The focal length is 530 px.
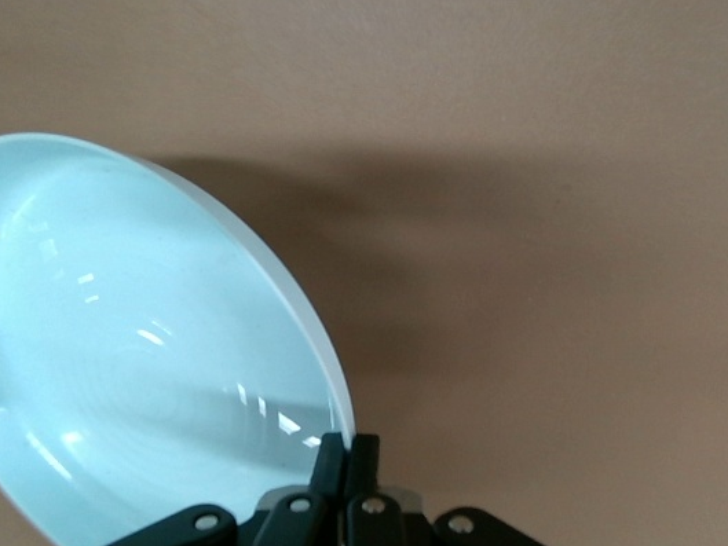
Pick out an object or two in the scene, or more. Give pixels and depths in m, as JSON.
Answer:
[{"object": "plate", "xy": [124, 354], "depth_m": 0.205}]

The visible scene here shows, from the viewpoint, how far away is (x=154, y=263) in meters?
0.19

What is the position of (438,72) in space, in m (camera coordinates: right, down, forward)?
(0.033, -0.089, 0.233)

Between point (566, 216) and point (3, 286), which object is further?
point (566, 216)

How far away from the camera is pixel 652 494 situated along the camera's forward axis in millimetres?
304

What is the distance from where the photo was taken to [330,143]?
0.805 feet

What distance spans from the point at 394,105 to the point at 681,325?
0.19 metres

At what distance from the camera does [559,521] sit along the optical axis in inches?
12.31

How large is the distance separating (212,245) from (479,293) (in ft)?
0.46

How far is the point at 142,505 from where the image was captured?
21.9 cm

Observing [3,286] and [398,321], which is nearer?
[3,286]

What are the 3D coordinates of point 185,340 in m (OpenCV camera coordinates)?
(-0.065, 0.024, 0.196)

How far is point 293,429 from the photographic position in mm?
192

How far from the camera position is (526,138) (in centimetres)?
24.1

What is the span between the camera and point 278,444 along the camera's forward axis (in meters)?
0.20

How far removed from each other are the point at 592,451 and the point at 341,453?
0.686ft

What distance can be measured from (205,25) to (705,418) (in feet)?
1.06
